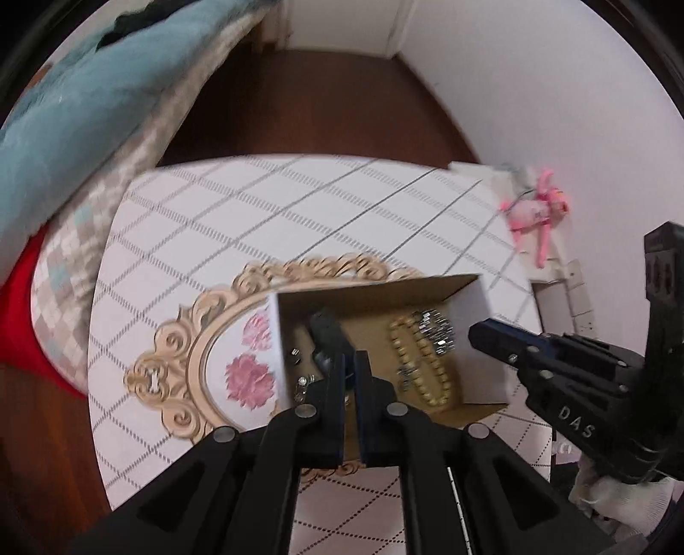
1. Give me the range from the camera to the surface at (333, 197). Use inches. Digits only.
11.3
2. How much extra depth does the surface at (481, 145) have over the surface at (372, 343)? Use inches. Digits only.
26.9
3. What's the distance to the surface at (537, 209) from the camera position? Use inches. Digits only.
24.0
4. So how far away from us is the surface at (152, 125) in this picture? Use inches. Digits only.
11.5
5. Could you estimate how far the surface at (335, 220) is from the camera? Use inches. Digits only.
10.9
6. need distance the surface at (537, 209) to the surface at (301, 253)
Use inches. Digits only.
29.5
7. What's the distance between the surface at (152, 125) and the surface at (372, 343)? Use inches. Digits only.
19.2
